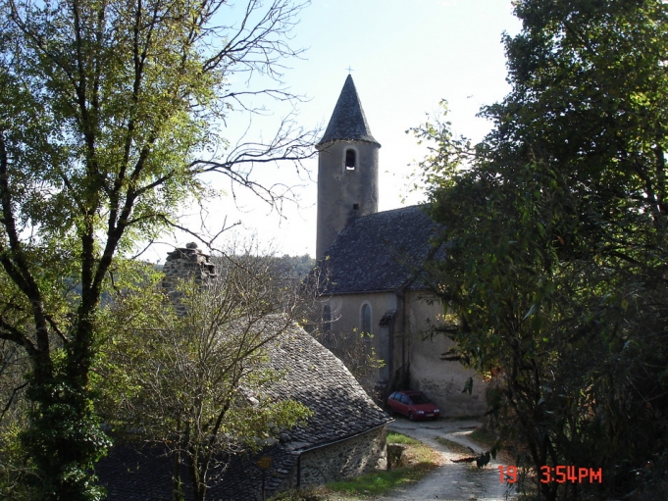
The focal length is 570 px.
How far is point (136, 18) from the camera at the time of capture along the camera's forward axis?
7.96 m

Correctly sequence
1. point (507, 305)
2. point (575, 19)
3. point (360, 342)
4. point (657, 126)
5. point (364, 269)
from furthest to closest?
1. point (364, 269)
2. point (360, 342)
3. point (575, 19)
4. point (657, 126)
5. point (507, 305)

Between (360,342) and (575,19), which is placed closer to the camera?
(575,19)

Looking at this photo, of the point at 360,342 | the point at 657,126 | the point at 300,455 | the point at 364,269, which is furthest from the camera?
the point at 364,269

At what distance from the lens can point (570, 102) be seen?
8.35 m

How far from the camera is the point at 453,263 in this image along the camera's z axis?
740 cm

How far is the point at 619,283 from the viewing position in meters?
5.42

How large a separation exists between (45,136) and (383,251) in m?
22.4

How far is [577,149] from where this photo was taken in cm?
854

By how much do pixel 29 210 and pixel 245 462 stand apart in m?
6.71

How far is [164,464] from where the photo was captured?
38.4 ft

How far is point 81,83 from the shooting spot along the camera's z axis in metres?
7.89

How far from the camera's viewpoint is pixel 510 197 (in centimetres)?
653

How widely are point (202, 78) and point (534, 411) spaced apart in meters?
6.40

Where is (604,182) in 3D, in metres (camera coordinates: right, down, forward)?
(3.96, -0.99, 8.38)

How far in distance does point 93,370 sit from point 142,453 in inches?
174

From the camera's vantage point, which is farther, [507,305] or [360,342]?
[360,342]

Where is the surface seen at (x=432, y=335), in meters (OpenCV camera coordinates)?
(1.36, 1.19, 7.93)

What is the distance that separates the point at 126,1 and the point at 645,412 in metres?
8.30

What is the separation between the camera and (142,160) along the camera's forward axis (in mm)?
8089

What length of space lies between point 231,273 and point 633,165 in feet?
20.7

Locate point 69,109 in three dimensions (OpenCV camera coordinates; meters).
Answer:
(-3.53, -1.88, 7.60)
